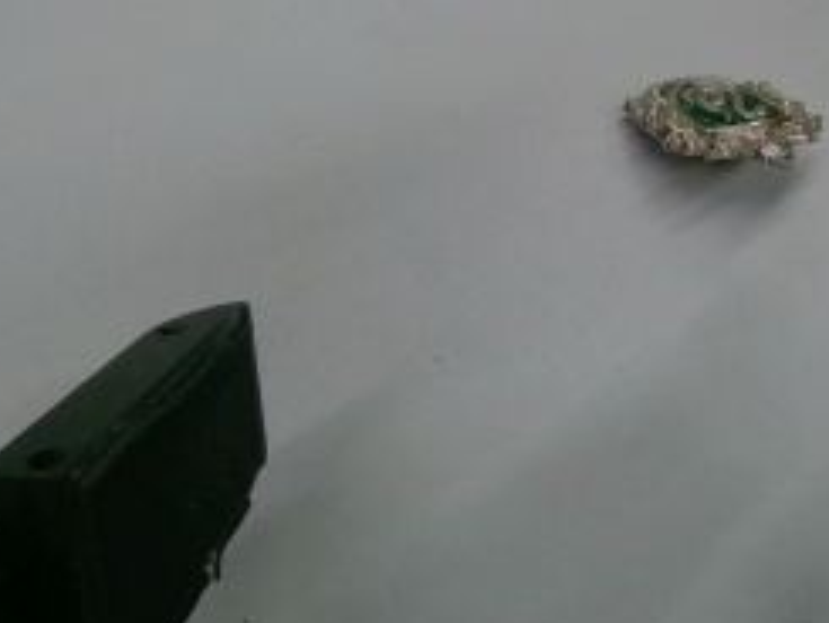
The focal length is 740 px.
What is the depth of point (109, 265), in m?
0.130
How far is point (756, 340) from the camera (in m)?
0.130
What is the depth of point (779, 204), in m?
0.146
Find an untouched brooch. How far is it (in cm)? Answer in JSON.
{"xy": [719, 120], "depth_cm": 14.3}
